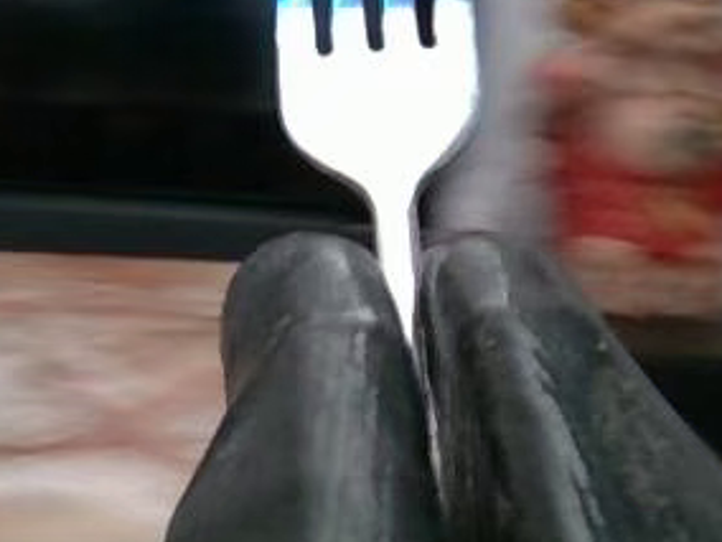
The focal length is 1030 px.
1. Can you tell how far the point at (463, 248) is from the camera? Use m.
Around 0.092 meters.
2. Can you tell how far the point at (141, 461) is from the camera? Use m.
Around 0.443 meters.
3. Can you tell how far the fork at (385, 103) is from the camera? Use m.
Around 0.118 meters.
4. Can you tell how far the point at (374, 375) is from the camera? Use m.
Around 0.073 meters.
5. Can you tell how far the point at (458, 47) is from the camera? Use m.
Around 0.120 meters.
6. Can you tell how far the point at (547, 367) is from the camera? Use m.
Around 0.072 meters.
